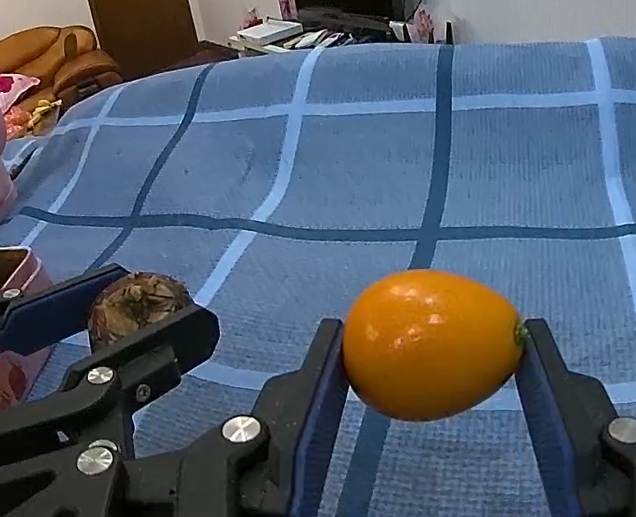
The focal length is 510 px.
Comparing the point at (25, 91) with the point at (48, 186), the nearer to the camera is the point at (48, 186).
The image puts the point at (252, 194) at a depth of 33.3 cm.
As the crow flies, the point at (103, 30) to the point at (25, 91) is 104.9 cm.
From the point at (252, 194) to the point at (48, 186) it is 22.9 cm.
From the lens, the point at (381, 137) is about 32.1 cm away.
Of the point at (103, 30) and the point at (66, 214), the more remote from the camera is the point at (103, 30).
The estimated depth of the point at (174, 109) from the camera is 40.7 cm.
